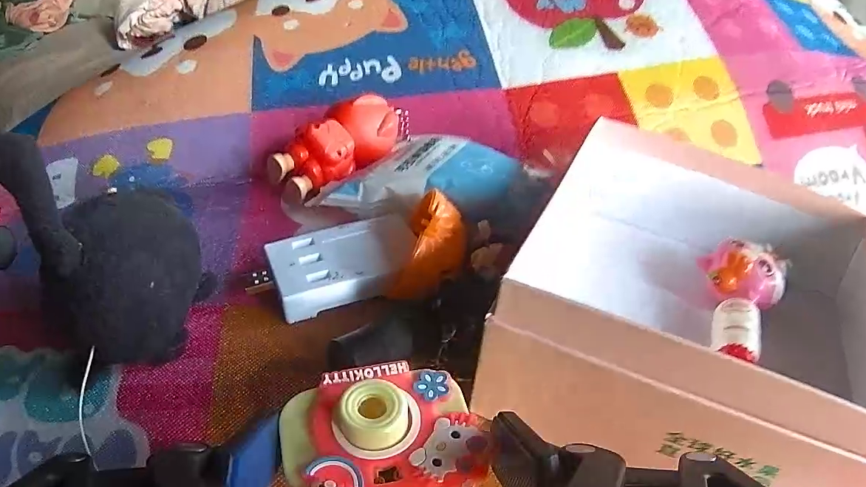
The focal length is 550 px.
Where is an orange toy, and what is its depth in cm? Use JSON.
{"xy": [437, 243], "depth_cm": 25.3}
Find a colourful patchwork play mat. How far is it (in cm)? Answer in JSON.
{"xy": [562, 14], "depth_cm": 41.2}
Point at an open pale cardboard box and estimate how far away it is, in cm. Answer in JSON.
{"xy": [636, 383], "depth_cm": 16.7}
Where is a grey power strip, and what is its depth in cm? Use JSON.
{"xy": [333, 265], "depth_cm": 26.6}
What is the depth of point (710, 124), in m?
0.36
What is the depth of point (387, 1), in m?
0.44
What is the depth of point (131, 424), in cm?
21.0
